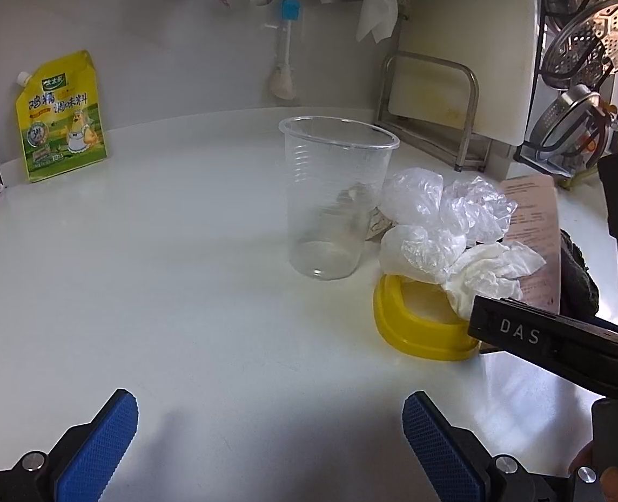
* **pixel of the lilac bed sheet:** not in frame
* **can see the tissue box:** no
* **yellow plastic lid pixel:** (x=411, y=328)
